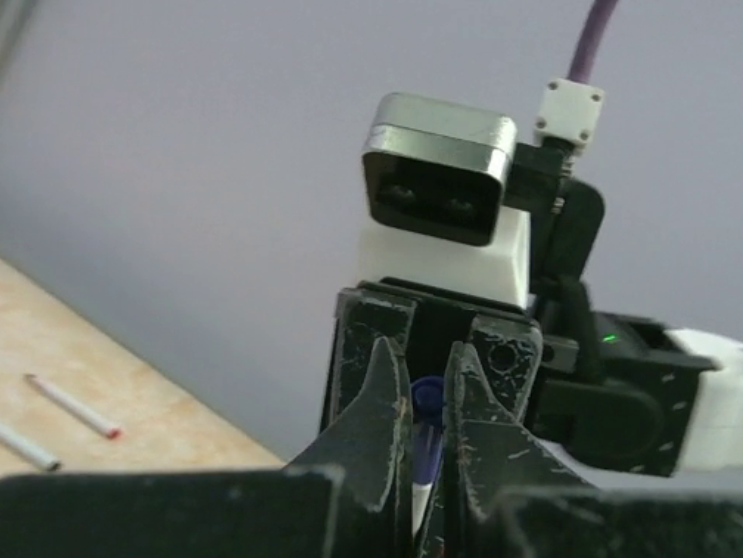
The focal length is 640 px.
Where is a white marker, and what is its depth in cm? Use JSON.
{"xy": [50, 391], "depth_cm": 51.5}
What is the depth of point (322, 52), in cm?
63.9
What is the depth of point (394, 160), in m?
0.180
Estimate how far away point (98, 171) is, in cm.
68.8
